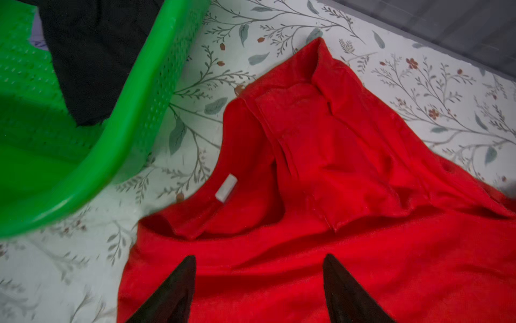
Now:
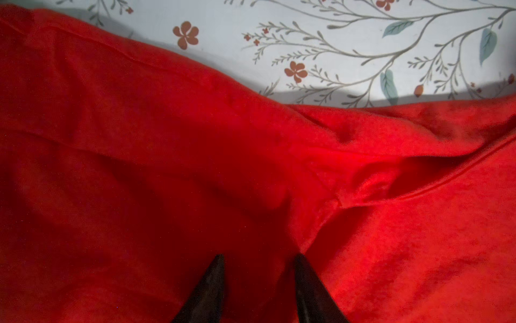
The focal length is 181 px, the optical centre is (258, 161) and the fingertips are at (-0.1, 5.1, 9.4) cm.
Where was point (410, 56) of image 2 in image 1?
[443, 147]
